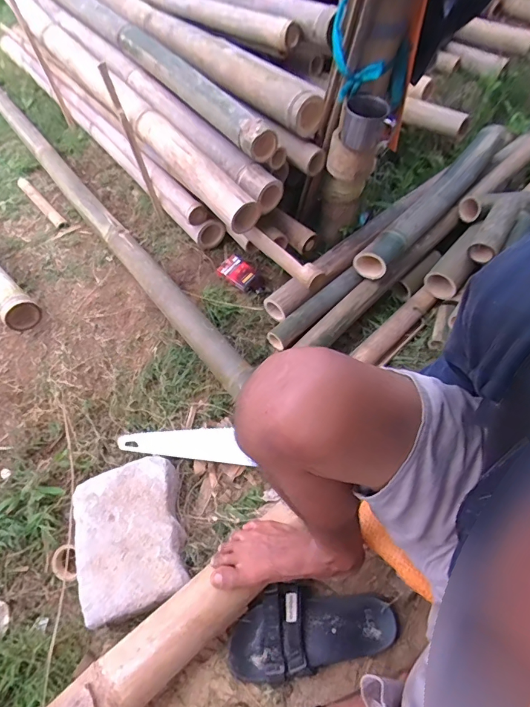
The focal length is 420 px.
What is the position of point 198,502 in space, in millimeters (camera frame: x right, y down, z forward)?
(-137, 304, 854)

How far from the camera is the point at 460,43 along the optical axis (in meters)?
1.427

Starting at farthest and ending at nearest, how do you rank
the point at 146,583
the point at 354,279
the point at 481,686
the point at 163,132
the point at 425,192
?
1. the point at 425,192
2. the point at 354,279
3. the point at 163,132
4. the point at 146,583
5. the point at 481,686

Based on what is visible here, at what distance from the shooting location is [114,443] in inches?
35.29

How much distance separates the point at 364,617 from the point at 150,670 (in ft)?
1.122

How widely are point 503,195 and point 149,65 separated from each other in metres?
0.923

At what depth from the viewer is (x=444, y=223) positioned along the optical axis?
1.108 m

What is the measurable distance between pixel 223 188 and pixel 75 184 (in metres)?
0.630

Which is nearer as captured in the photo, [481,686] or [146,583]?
[481,686]

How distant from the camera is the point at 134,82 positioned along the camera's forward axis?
3.529 feet

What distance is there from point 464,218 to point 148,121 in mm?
825

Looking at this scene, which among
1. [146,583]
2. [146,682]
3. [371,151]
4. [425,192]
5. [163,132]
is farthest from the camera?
[425,192]

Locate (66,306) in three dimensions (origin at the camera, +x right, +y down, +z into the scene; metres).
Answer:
(-0.492, -0.117, 1.039)

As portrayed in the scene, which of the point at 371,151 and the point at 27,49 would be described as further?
the point at 27,49

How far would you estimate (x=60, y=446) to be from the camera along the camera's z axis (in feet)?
2.899

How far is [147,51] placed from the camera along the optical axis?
39.40 inches

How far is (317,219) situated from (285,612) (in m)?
0.896

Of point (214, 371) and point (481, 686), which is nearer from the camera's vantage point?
point (481, 686)

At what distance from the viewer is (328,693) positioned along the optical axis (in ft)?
2.181

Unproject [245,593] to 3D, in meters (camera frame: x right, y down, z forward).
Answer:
(-0.031, 0.373, 0.650)

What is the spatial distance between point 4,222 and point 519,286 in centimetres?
139.0

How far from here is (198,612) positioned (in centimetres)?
63.8

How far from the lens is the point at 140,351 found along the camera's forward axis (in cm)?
98.0
